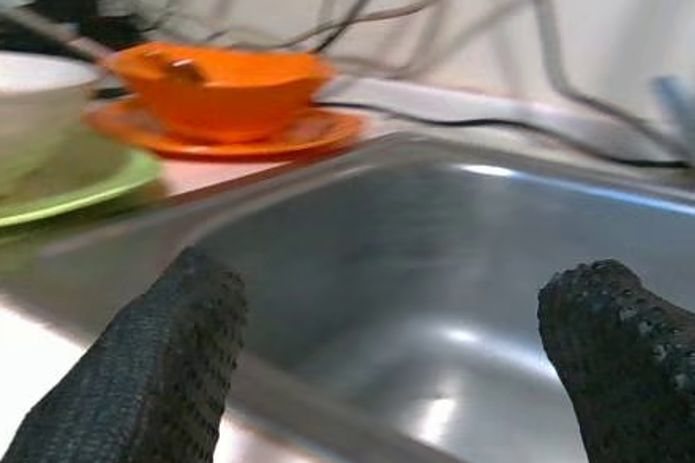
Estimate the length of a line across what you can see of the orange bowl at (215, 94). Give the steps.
True size ~ 13.1 cm
Edge pixels: (128, 88), (308, 101)
Size in pixels = sqrt((308 - 128)**2 + (101 - 88)**2) = 180 px
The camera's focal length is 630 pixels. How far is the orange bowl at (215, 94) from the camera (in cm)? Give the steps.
Depth = focal length * true size / size in pixels = 630 * 13.1 / 180 = 45.9 cm
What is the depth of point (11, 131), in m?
0.295
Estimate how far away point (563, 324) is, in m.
0.096
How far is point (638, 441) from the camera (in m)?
0.074
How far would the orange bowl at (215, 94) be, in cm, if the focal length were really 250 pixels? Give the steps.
Depth = focal length * true size / size in pixels = 250 * 13.1 / 180 = 18.2 cm
